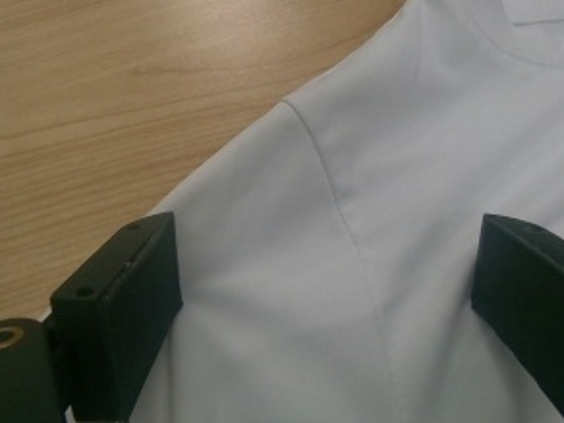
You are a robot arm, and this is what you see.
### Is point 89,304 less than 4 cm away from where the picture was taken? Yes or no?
no

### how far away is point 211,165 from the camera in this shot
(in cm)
10.2 cm

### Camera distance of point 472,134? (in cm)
11.1 cm

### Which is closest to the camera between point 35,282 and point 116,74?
point 35,282

